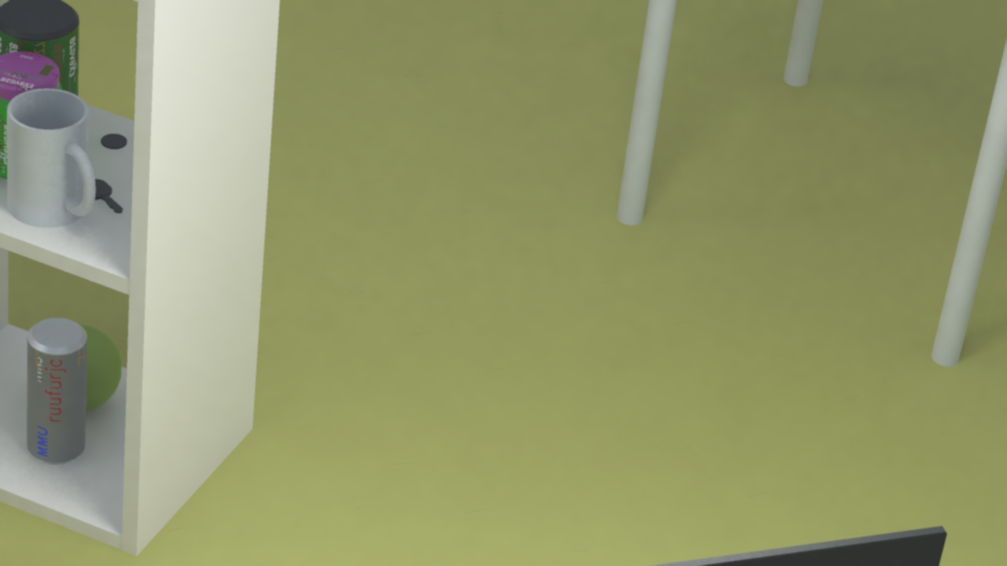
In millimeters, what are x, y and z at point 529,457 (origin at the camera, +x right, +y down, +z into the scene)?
(24, 166, 2682)

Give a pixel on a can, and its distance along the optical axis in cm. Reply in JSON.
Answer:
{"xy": [56, 390], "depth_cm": 252.4}

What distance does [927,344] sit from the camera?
114.07 inches

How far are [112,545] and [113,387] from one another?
0.173 meters

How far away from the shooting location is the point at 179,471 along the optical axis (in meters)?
2.541

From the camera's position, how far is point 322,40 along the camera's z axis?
3267 millimetres

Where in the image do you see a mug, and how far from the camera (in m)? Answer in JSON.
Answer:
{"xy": [48, 159], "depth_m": 2.352}

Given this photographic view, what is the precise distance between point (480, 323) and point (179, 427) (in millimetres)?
441

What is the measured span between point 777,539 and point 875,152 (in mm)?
710

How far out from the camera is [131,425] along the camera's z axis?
2430 millimetres

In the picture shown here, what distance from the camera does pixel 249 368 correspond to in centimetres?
261.7

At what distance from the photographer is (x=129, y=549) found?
2.511 metres

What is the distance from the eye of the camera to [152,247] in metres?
2.325

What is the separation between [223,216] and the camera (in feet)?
8.017

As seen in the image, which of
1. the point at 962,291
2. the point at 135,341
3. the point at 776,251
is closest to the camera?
the point at 135,341

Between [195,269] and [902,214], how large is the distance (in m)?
0.973

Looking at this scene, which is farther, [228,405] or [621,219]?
[621,219]

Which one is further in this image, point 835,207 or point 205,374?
point 835,207

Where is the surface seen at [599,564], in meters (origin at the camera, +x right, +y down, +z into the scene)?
(0.088, 0.257, 2.567)
